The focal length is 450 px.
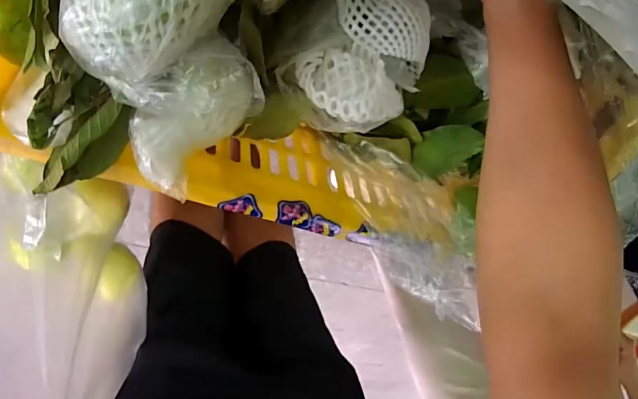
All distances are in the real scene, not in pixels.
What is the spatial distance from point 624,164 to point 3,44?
22.43 inches

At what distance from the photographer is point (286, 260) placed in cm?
66.7

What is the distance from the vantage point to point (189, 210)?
1.969 feet

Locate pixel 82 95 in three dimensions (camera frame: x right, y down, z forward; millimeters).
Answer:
(-151, -71, 256)

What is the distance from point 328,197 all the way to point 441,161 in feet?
0.447

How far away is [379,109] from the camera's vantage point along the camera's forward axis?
356 millimetres

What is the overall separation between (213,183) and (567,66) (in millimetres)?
297

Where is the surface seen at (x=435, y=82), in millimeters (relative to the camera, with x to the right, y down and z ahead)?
(119, -119, 434)

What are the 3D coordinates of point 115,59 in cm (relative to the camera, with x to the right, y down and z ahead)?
(-10.8, -8.0, 21.9)

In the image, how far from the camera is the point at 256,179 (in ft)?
1.220

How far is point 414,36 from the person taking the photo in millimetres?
347

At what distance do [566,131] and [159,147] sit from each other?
281 millimetres

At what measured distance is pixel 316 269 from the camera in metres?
1.391

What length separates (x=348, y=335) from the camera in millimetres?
1642

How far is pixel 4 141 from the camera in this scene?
0.266m

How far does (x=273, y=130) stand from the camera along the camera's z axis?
1.229ft
